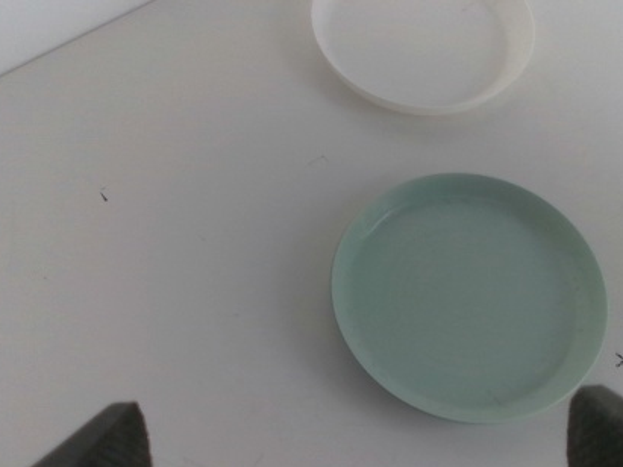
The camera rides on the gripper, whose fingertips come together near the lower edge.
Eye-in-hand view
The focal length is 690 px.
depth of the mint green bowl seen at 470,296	48.7 cm
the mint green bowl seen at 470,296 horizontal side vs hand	right
